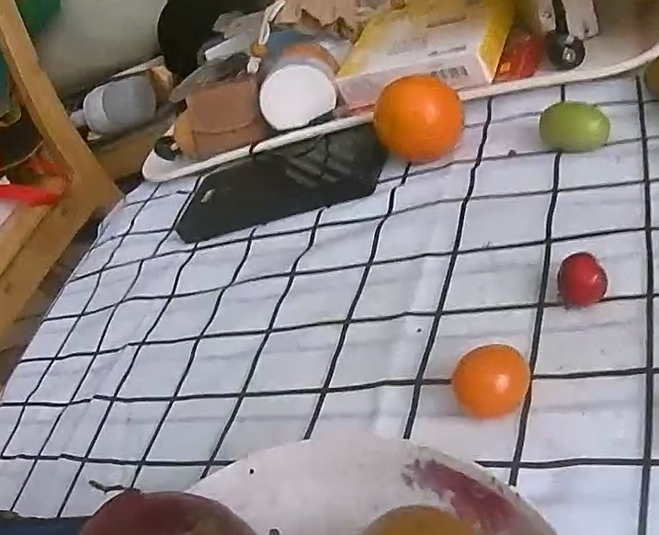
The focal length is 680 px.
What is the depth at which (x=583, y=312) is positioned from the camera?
10.49 inches

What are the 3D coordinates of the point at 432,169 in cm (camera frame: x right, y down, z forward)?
(5.8, -5.8, 39.7)

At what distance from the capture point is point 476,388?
0.241 m

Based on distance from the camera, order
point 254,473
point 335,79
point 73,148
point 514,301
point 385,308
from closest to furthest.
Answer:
point 254,473 < point 514,301 < point 385,308 < point 335,79 < point 73,148

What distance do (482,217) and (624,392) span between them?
0.135 meters

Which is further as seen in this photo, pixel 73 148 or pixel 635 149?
pixel 73 148

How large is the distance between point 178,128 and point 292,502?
378 mm

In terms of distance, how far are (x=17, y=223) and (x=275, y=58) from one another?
50.9 centimetres

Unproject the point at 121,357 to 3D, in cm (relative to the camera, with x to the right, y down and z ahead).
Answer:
(-12.5, 5.0, 39.8)

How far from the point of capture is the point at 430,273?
0.327 metres

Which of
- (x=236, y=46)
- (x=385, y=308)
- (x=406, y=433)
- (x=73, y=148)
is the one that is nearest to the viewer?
(x=406, y=433)

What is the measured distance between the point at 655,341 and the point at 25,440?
0.357 m

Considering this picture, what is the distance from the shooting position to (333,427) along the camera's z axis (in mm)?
281

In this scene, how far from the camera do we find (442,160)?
1.305 ft

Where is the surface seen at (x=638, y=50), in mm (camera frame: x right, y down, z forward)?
(187, -145, 390)

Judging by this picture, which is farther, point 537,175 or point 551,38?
point 551,38

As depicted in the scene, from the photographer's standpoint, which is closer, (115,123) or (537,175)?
(537,175)

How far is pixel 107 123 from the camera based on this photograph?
989mm

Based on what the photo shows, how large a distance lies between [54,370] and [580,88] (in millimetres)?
377

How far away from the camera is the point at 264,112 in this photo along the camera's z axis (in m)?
0.480

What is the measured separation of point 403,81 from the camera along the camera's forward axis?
38.8 centimetres

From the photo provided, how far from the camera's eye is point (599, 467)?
0.210 metres

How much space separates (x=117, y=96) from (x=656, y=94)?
82.1 centimetres
